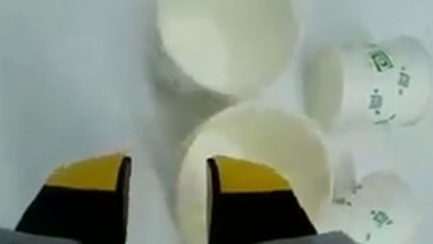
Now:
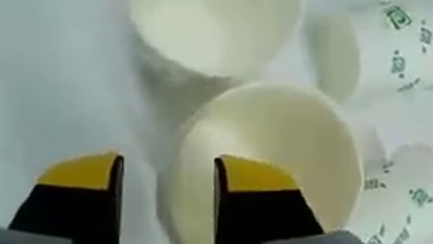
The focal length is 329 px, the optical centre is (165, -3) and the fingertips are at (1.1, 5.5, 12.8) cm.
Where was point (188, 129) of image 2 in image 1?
[192, 140]
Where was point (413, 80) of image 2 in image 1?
[388, 116]
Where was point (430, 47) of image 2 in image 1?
[407, 90]
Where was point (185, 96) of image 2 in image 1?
[191, 107]
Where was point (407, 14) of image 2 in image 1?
[389, 59]
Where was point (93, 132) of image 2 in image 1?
[100, 133]
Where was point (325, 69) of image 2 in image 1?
[312, 97]
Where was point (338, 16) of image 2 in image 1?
[330, 51]
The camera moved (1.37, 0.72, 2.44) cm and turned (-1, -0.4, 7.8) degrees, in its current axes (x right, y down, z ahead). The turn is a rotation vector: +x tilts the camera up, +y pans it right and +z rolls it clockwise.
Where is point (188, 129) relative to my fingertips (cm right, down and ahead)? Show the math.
Match in image 1: (192, 140)
Lens distortion: too large to triangulate
Estimated depth ≈ 12.3 cm
Right of the camera ≈ 0.9 cm
Down from the camera ≈ 5.2 cm
From the fingertips = (right, down, depth) - fingertips = (0.9, 5.2, 12.3) - (1.1, 5.5, 12.8) = (-0.2, -0.3, -0.5) cm
Between the fingers? yes
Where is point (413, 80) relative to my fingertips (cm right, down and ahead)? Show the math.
Match in image 1: (388, 116)
Lens distortion: too large to triangulate
Estimated depth ≈ 15.4 cm
Right of the camera ≈ 15.1 cm
Down from the camera ≈ 5.1 cm
From the fingertips = (right, down, depth) - fingertips = (15.1, 5.1, 15.4) - (1.1, 5.5, 12.8) = (14.0, -0.4, 2.6) cm
Between the fingers? no
